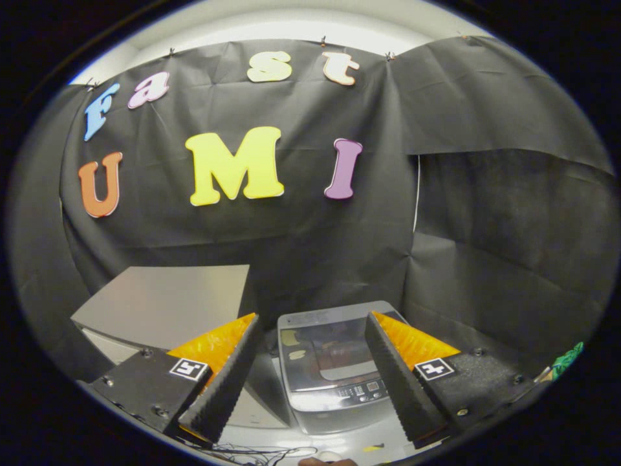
The flat grey panel near [169, 303] has a depth from the camera of 11.3 inches.
The distance from the camera to the small square marker tag near [189, 369] is 2.4 inches.
The surface at [336, 160] and the surface at [389, 362] differ in depth, and the closer of them is the surface at [389, 362].
Between the surface at [254, 149] and the surface at [202, 296], the more distant from the lens is the surface at [254, 149].
In the real scene, the small square marker tag near [189, 369] and the surface at [202, 296] are separated by 12.0 inches, point to point.
